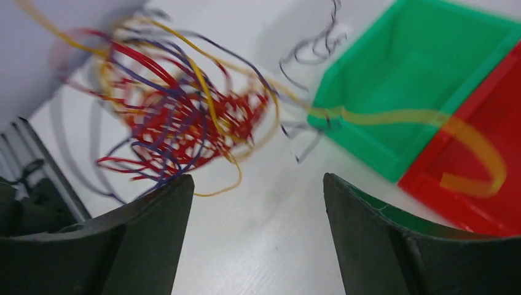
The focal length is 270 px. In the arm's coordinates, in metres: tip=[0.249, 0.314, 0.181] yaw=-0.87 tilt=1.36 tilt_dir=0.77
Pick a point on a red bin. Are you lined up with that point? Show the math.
Red bin: pixel (489, 216)
Spot straight below the gripper: (303, 228)
Gap right in the picture ≈ 0.162 m
Gap up in the picture ≈ -0.005 m, after correcting for the viewing angle (in raw pixels, the point is above the landing spot)
Picture right, in the arm's axes = (cos(yaw), sin(yaw)) = (cos(-0.87), sin(-0.87)) = (0.645, -0.764)
Picture up, in the arm's axes = (-sin(yaw), cos(yaw)) = (0.764, 0.645)
Move = gap right × picture right + gap up × picture up = 0.162 × (0.645, -0.764) + (-0.005) × (0.764, 0.645) = (0.101, -0.127) m
New position = tip + move = (0.249, 0.314) + (0.101, -0.127) = (0.350, 0.187) m
Distance to move = √(0.101² + (-0.127)²) = 0.162 m
Lined up (within 0.02 m)? 0.162 ≥ 0.02, so no
